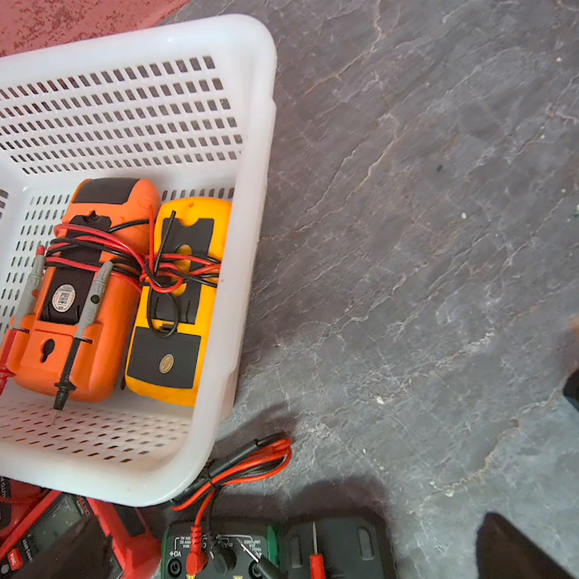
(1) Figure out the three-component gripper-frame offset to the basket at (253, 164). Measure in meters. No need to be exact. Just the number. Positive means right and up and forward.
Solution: -0.02, 0.07, 0.15
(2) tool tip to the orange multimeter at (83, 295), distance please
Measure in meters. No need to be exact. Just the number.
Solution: 0.24
